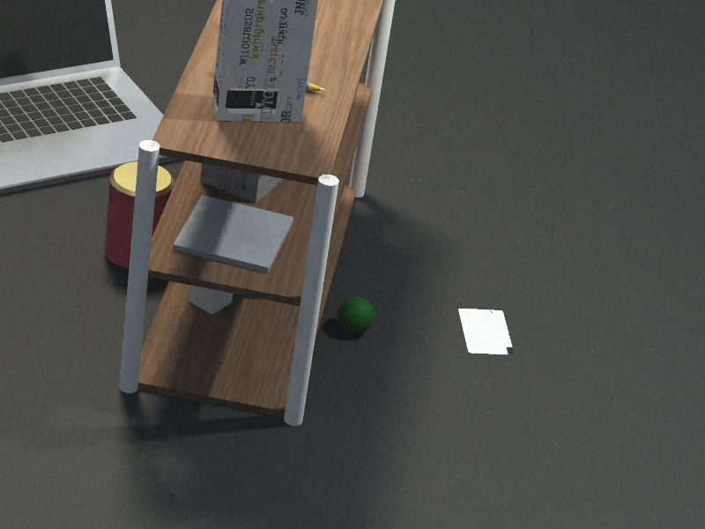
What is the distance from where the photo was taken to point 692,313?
2.396m

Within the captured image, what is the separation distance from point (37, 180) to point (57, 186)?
0.092 feet

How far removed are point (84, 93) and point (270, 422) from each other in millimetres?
683

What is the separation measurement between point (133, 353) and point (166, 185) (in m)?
0.254

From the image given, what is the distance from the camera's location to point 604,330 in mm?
2343

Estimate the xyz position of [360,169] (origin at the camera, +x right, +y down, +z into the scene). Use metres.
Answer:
(0.011, -0.119, 2.487)

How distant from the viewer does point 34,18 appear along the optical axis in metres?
2.612

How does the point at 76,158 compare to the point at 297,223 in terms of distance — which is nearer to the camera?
the point at 297,223

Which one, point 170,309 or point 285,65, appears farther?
point 170,309

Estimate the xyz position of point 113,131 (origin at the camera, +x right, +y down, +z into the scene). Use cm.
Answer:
(-30.7, -17.0, 254.0)

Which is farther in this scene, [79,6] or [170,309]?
[79,6]

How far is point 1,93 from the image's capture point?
257.9cm

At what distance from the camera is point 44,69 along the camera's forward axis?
2626mm

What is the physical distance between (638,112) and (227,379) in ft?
2.950

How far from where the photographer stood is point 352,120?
235.5 cm

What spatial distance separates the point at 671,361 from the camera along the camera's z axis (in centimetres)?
230.8

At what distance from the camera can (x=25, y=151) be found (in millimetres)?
2475

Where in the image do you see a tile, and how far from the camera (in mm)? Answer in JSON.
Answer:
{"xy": [233, 234], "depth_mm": 2110}
